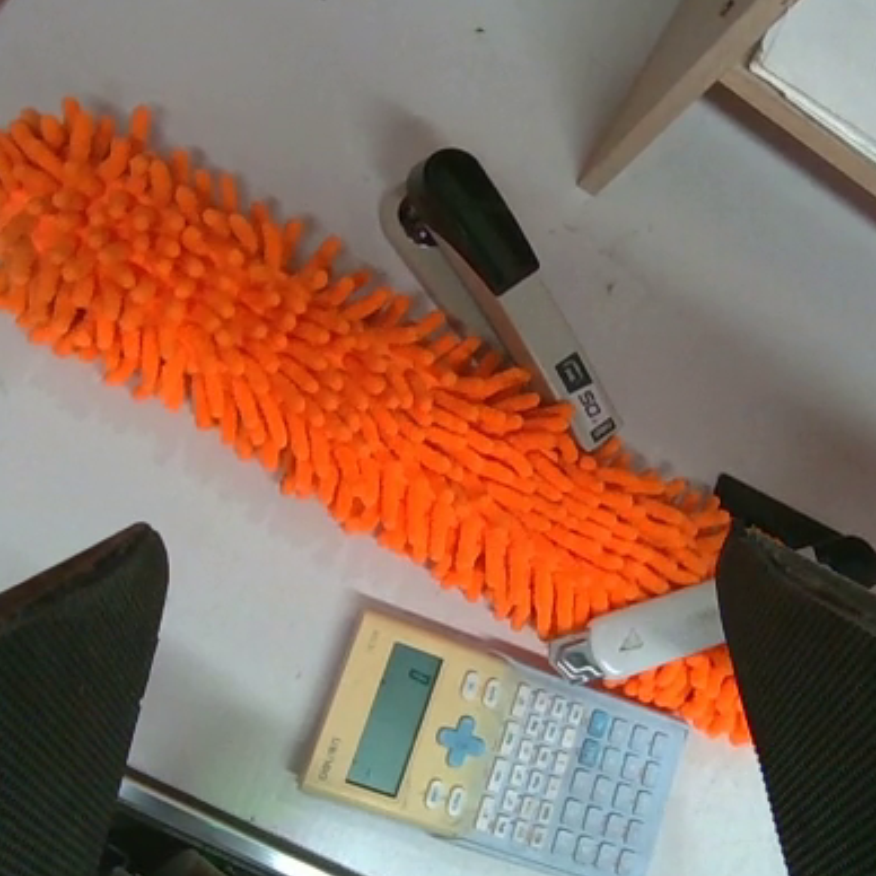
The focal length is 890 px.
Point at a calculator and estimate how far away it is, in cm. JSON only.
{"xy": [452, 739], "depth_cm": 37.2}
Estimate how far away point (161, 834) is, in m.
0.345
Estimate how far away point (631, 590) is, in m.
0.384
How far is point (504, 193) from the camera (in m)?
0.437
